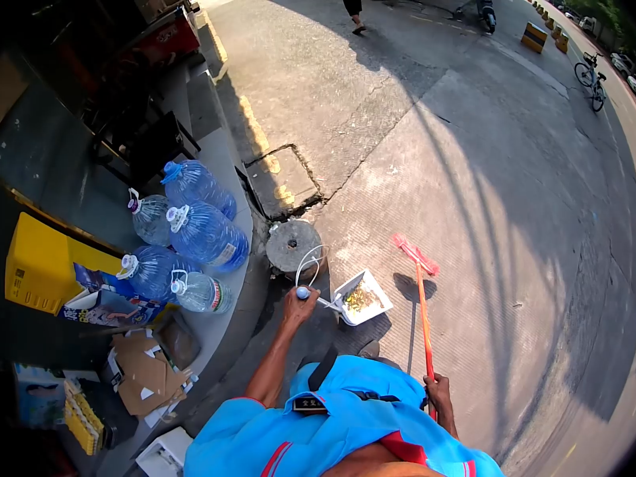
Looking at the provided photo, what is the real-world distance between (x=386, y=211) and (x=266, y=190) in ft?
2.726

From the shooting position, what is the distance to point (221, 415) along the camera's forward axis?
0.252 meters

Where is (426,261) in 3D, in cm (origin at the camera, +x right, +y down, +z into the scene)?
(59.8, 12.8, 126.0)

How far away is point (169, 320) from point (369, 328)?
1.120 metres

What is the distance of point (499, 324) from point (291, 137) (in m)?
2.005

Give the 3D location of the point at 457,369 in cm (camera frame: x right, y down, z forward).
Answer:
(82.9, 79.0, 113.8)

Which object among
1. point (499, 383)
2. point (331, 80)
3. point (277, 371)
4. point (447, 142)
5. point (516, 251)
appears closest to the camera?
point (277, 371)

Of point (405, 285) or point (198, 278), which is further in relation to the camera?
point (405, 285)

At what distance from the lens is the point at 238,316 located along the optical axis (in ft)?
3.793

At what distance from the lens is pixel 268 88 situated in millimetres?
2017

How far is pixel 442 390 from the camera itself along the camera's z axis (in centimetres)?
49.2

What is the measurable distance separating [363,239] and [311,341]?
2.315 ft

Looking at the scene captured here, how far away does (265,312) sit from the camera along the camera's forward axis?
1513mm

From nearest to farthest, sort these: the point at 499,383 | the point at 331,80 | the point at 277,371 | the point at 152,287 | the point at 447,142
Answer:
the point at 277,371 < the point at 152,287 < the point at 499,383 < the point at 447,142 < the point at 331,80

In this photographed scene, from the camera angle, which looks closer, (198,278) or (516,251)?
(198,278)

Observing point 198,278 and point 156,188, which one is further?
point 156,188

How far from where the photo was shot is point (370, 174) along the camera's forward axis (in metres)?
1.651

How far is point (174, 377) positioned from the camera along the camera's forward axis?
3.294 feet

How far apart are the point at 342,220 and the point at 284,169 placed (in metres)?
0.568

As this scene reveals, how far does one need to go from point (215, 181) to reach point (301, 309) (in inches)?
31.62

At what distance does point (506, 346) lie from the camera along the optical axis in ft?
3.557

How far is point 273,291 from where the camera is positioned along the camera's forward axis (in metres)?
1.547

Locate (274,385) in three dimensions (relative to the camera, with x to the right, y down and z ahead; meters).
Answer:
(-0.092, 0.310, 0.442)
